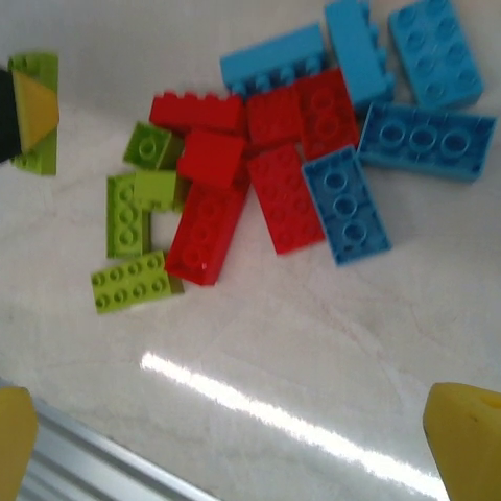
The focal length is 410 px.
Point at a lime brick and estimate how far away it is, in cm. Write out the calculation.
Location: (141, 281)
Opposite edges: (130, 261), (140, 302)
Size in pixels = √((140 − 130)² + (302 − 261)²) = 42 px
True size ≈ 3.0 cm
Distance from the camera = focal length × true size ÷ size in pixels = 410 × 3.0 ÷ 42 = 29.3 cm
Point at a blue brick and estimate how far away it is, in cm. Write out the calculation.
Location: (346, 208)
Opposite edges: (327, 156), (364, 256)
Size in pixels = √((364 − 327)² + (256 − 156)²) = 107 px
True size ≈ 6.2 cm
Distance from the camera = focal length × true size ÷ size in pixels = 410 × 6.2 ÷ 107 = 23.8 cm
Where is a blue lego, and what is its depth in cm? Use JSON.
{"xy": [427, 31], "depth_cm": 22.7}
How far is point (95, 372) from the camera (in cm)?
31.7
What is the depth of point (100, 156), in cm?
33.0
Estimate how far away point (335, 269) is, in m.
0.255
